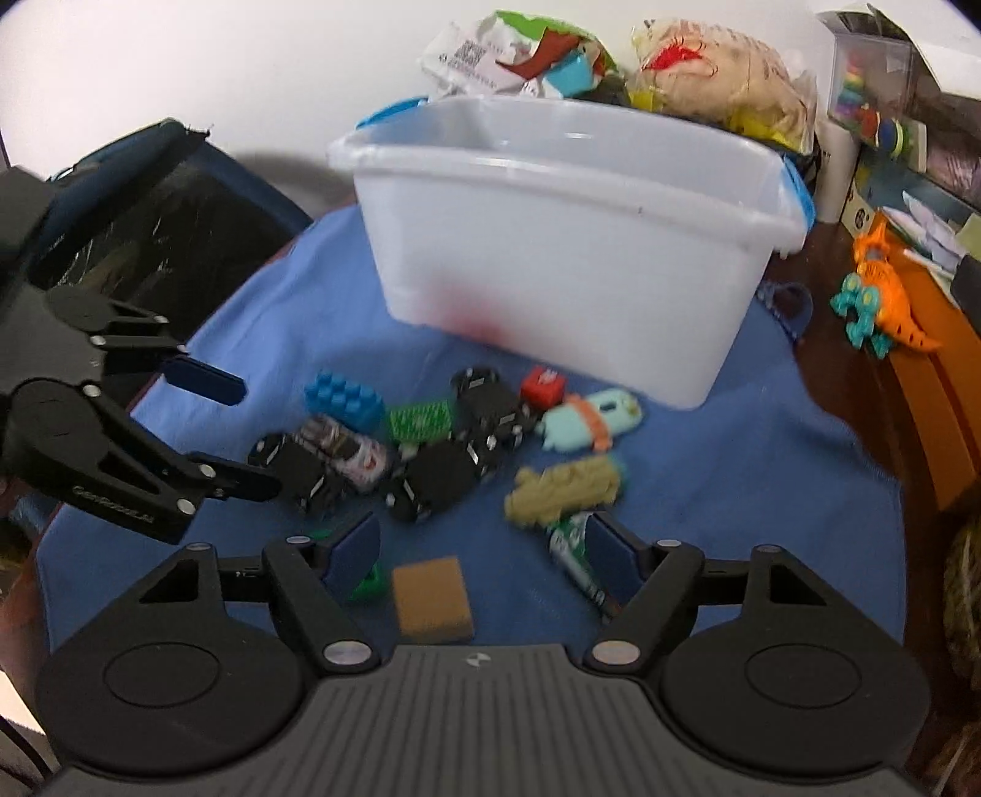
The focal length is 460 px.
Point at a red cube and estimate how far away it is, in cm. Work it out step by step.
Position in the image: (543, 388)
Endpoints: (530, 405), (558, 373)
Size in pixels = sqrt((558 - 530)^2 + (405 - 373)^2) = 43 px
True size: about 2.5 cm
Depth = focal length * true size / size in pixels = 460 * 2.5 / 43 = 26.7 cm
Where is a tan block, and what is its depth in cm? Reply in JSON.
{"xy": [430, 593], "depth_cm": 17.2}
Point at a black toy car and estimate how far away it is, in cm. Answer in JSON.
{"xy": [488, 405], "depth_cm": 25.1}
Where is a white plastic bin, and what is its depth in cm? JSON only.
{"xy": [604, 241], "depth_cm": 20.4}
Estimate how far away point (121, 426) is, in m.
0.14
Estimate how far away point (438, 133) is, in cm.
31.2
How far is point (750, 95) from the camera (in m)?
0.35
